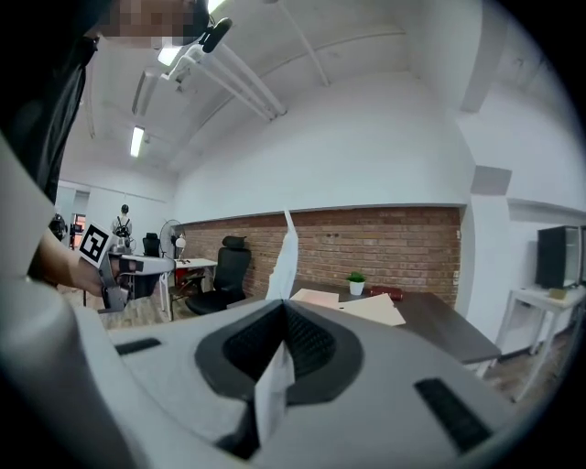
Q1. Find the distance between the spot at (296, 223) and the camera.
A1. About 142 cm.

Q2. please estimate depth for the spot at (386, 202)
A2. The camera is 89 cm from the spot at (386, 202).

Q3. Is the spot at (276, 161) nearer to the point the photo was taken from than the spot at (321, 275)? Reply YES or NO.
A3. NO

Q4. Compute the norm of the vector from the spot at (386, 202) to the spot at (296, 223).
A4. About 85 cm apart.

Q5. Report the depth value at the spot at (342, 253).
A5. Its depth is about 116 cm.

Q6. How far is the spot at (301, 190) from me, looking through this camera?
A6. Its depth is about 127 cm.

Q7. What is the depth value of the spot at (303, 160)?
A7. About 129 cm from the camera.

